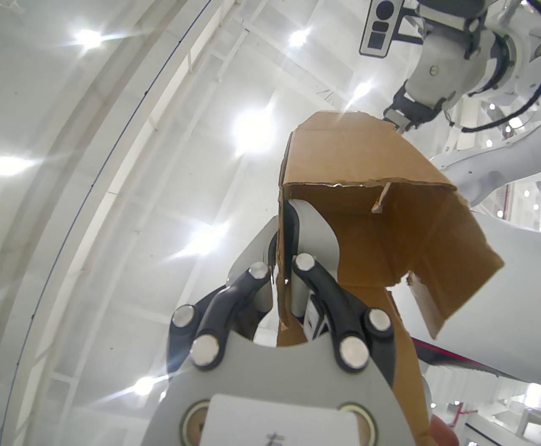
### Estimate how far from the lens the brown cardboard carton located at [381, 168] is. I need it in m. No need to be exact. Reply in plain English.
The z-distance from the camera to the brown cardboard carton located at [381, 168] is 0.10 meters.

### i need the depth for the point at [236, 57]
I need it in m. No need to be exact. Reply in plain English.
From the lens, the point at [236, 57] is about 3.83 meters away.

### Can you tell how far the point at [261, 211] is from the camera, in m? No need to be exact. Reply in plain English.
The camera sees the point at [261, 211] at a depth of 4.01 meters.

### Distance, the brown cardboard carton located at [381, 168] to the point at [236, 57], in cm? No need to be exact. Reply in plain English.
Measured point to point, the brown cardboard carton located at [381, 168] and the point at [236, 57] are 489 centimeters apart.

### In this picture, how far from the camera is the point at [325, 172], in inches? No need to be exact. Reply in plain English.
The point at [325, 172] is at a depth of 4 inches.

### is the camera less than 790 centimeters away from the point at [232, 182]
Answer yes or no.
Yes.

